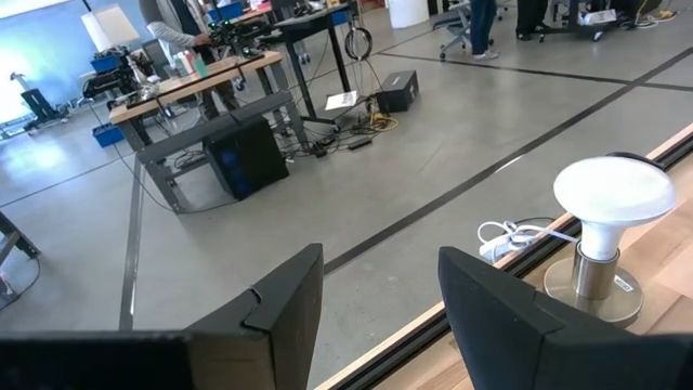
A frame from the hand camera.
The depth of point x=62, y=37 is 466 centimeters.
Point x=132, y=295 has a depth from the camera of 205 centimeters.
Judging by eye, point x=170, y=282 is 205 centimeters from the camera.
Of point x=466, y=216 and point x=571, y=50, the shallower in depth is point x=466, y=216.
In this image, point x=83, y=204 is behind point x=183, y=163 by roughly 66 centimeters.
